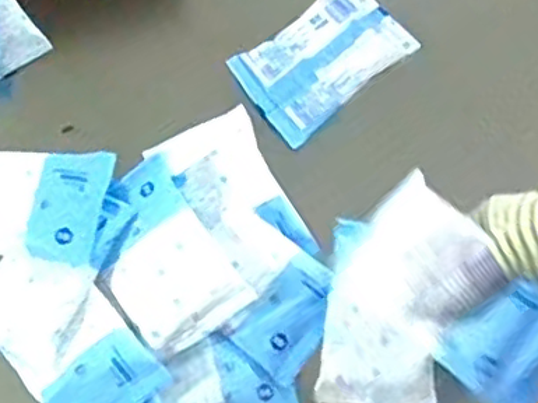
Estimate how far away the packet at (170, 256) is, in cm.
55.1
